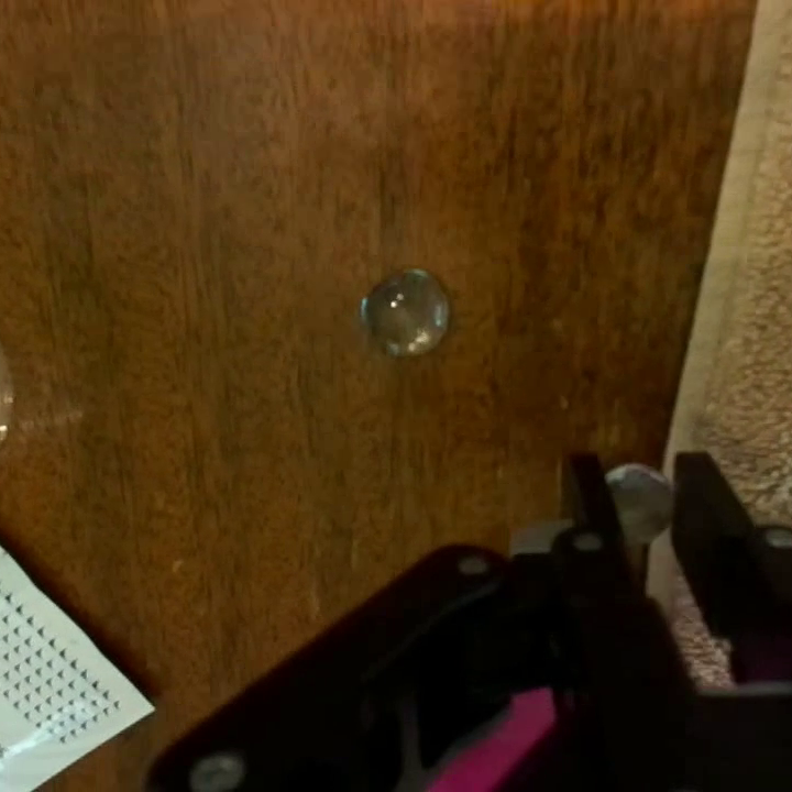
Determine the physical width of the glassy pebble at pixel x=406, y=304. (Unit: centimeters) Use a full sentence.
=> A gripper closing on the glassy pebble at pixel x=406, y=304 needs an opening of about 1.9 cm.
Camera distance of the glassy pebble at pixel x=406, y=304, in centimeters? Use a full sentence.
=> The distance from the camera to the glassy pebble at pixel x=406, y=304 is 18.0 cm.
